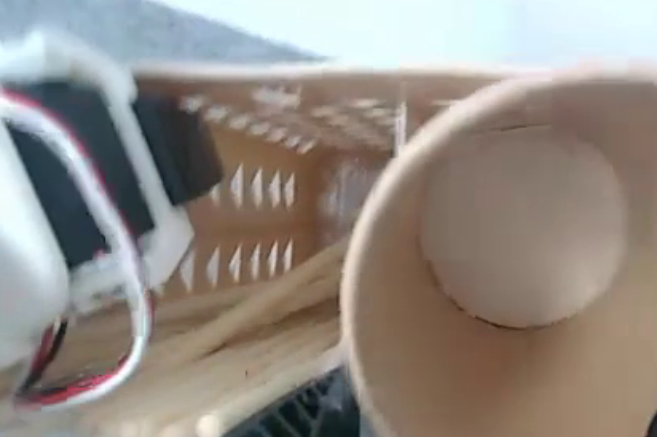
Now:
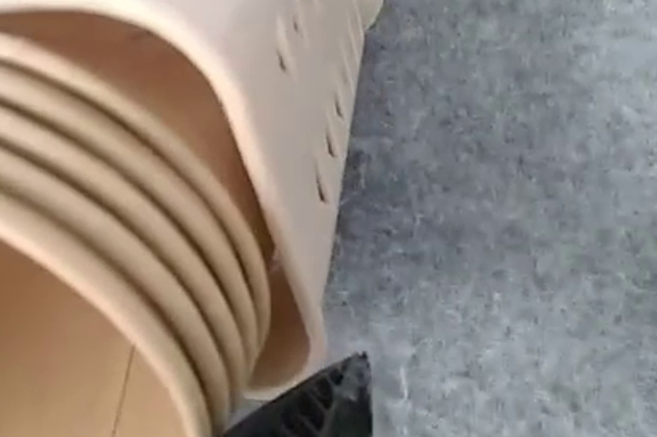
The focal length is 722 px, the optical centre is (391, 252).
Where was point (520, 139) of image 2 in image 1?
out of view
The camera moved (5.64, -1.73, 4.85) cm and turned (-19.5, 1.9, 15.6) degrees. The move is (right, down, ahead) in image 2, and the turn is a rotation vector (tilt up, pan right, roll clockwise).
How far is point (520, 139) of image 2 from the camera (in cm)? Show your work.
In image 1: out of view, so can't triangulate
Estimated depth ≈ 23.6 cm
